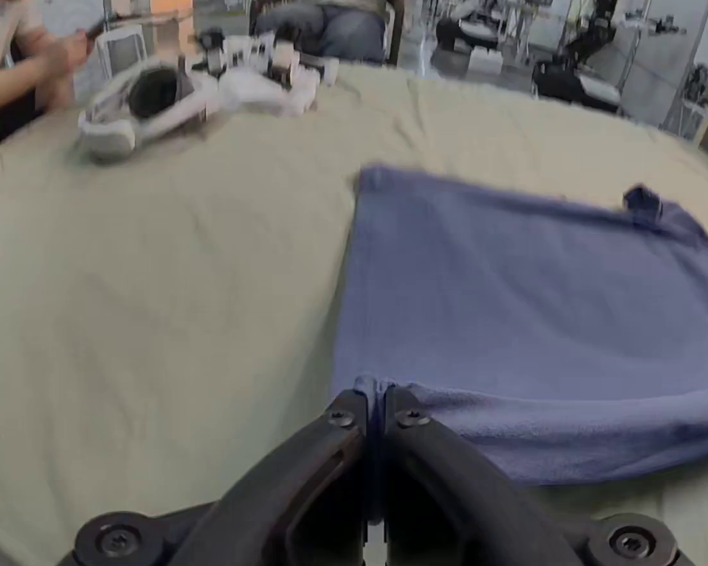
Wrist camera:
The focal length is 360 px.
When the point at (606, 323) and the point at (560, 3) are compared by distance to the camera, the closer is the point at (606, 323).
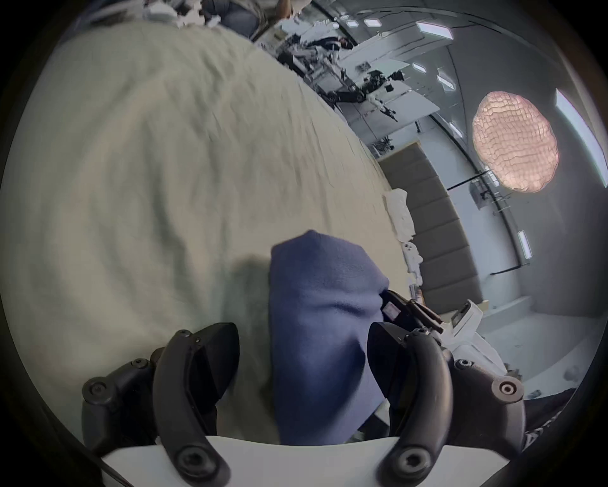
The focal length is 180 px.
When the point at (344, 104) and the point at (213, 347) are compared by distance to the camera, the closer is the point at (213, 347).
